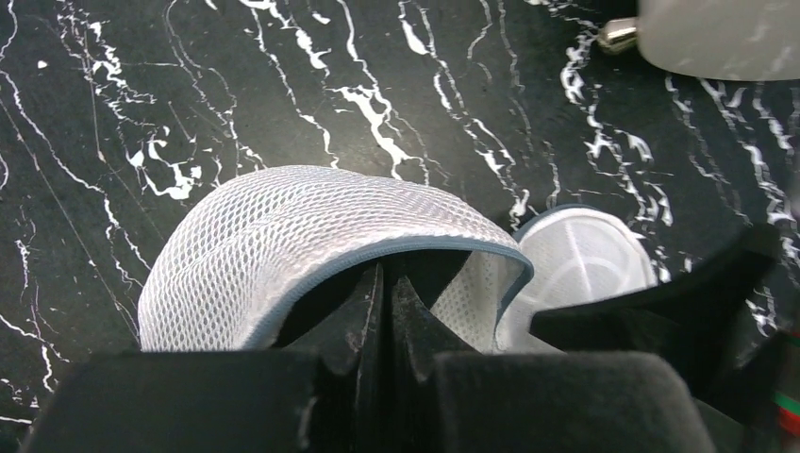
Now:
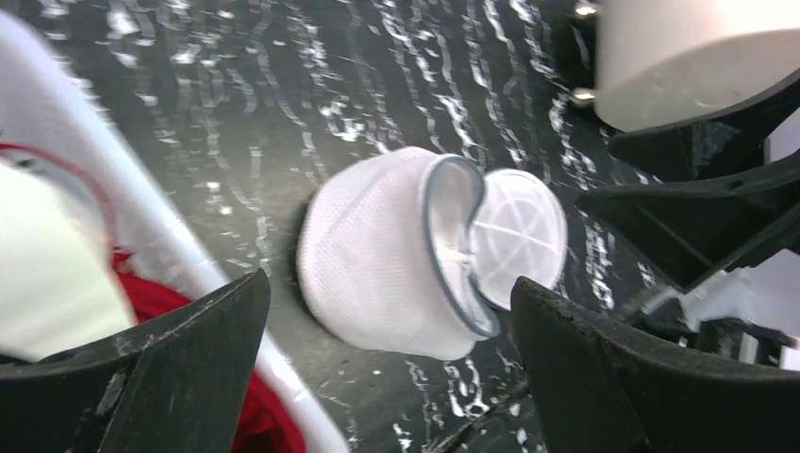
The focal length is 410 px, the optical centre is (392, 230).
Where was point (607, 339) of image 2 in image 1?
on the gripper
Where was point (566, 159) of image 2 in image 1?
[596, 147]
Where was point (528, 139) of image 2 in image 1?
[520, 128]
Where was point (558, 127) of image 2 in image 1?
[575, 96]
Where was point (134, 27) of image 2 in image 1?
out of view
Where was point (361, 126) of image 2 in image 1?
[197, 171]
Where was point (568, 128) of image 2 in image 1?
[594, 93]
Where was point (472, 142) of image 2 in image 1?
[406, 156]
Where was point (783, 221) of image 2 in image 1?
out of view
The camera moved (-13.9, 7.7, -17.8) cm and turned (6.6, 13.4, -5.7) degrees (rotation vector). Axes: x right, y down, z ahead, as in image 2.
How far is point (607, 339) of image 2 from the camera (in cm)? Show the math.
In image 1: it moves with the camera, so can't triangulate
Estimated depth ~ 8.3 cm
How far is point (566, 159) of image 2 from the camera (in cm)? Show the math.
In image 1: (596, 147)
Lens distortion: small
Corrected for the turn = (596, 147) rotated by (-6.6, -13.4, 5.7) degrees = (489, 214)
Parallax in x = 489 - 566 = -77 px
Pixels from centre = 489 - 392 = 97 px
Depth = (focal length * move right - pixels from centre * move ahead) / parallax = (410 * (-13.9) - 97 * (-17.8)) / (-77) = (-5699 - (-1726.6)) / (-77) = -3972.4 / (-77) = 51.6 cm
